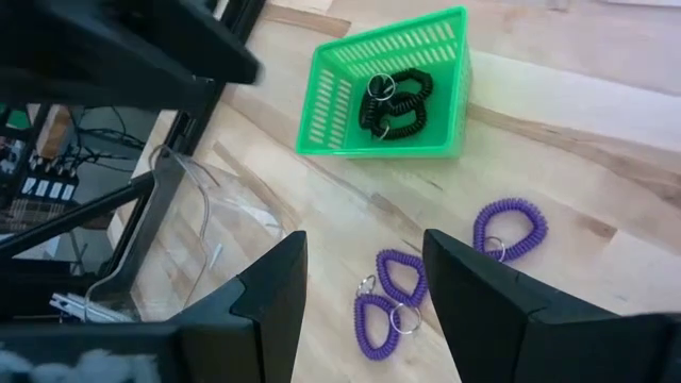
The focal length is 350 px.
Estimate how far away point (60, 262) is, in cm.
326.7
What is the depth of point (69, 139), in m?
1.357
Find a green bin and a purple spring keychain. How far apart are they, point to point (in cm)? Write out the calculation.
Green bin: pixel (421, 44), depth ≈ 29.8 cm
Purple spring keychain: pixel (504, 205), depth ≈ 25.8 cm
Offset across the image ≈ 14.7 cm
Depth offset = 29.8 - 25.8 = 4.0 cm
Total distance = sqrt(offset across the image^2 + depth offset^2) = sqrt(14.7^2 + 4.0^2) = 15.2 cm
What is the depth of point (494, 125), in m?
0.279
